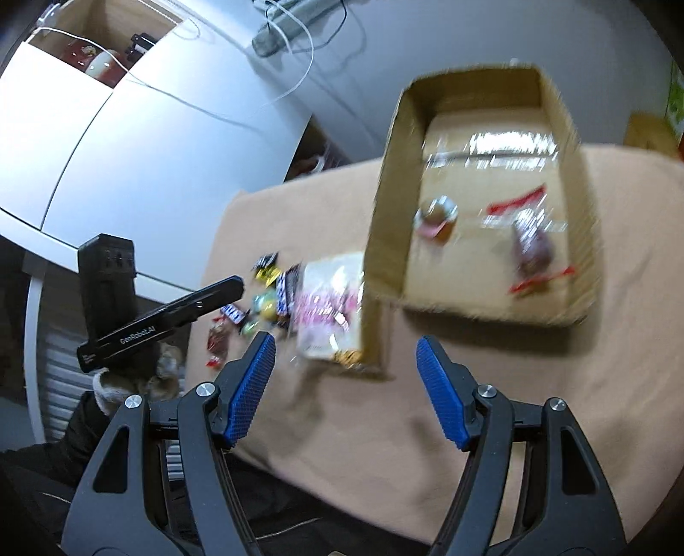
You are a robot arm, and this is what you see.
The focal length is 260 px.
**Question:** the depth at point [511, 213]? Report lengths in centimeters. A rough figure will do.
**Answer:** Point [511, 213] sits about 21 centimeters away.

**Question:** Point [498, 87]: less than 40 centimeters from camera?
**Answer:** Yes.

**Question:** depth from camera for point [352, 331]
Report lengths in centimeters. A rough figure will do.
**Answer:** About 24 centimeters from the camera.

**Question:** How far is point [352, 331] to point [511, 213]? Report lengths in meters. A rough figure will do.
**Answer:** Around 0.19 meters.

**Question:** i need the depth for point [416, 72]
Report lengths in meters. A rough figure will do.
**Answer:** Roughly 0.48 meters.

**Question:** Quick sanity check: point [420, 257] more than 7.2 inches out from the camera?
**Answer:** Yes.

